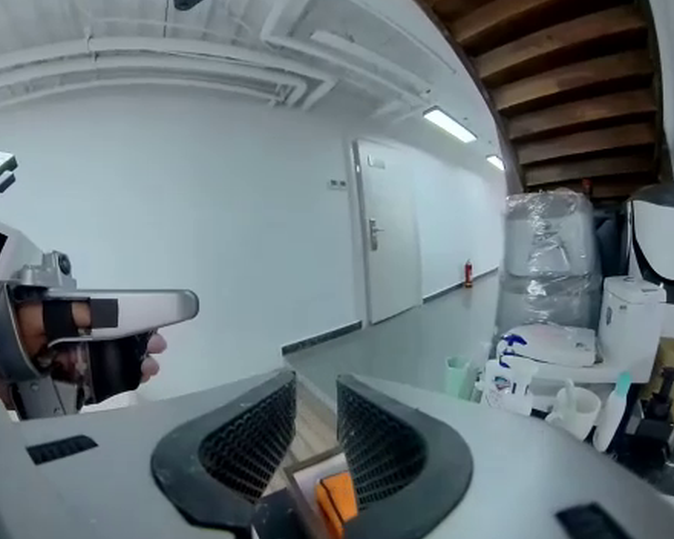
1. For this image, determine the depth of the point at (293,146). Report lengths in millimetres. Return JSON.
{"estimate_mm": 1831}
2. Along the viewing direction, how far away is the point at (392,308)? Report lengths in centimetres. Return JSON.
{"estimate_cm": 260.4}
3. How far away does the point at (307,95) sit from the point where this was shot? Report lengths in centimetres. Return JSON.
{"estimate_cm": 171.7}
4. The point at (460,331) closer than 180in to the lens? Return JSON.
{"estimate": true}
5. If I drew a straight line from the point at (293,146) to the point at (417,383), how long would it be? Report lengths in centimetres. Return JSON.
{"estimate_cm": 207.6}
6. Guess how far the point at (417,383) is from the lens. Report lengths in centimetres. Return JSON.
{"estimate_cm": 144.1}
